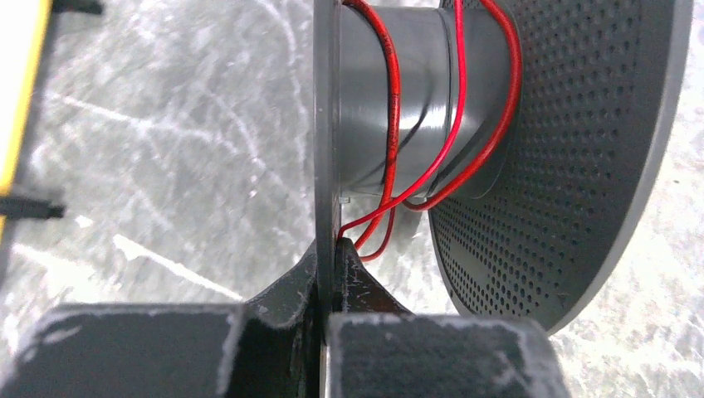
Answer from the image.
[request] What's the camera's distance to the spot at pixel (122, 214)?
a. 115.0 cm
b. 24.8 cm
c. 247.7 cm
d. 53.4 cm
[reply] b
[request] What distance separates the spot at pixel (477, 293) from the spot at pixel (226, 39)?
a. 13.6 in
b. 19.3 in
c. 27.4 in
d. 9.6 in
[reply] d
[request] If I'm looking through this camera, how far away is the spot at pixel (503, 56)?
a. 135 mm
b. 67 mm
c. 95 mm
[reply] a
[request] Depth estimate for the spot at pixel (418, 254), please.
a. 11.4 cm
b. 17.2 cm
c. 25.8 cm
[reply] c
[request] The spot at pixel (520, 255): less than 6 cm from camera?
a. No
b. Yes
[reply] a
